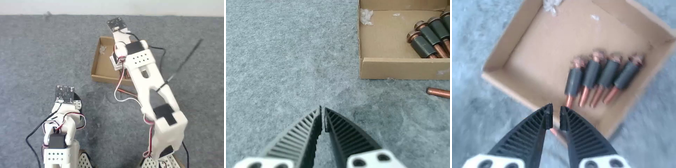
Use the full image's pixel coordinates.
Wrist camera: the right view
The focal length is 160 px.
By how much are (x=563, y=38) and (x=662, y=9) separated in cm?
15.4

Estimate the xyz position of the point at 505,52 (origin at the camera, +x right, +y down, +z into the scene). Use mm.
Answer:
(-80, -43, 222)

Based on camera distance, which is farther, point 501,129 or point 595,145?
point 501,129

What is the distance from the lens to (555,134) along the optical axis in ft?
0.757

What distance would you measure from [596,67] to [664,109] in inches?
4.41

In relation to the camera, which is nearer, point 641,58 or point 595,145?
point 595,145

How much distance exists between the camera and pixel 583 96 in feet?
0.750

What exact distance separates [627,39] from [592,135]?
7.08 inches

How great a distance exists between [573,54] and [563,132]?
0.116m

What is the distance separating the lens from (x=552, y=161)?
0.786 ft

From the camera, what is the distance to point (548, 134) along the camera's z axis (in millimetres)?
237

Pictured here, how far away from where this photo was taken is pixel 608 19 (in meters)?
0.230

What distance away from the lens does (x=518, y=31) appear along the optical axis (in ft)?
0.719

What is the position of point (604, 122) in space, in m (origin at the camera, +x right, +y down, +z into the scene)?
(0.059, 0.056, 0.228)

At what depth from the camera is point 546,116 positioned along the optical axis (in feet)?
0.382

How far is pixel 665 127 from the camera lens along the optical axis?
0.732 feet
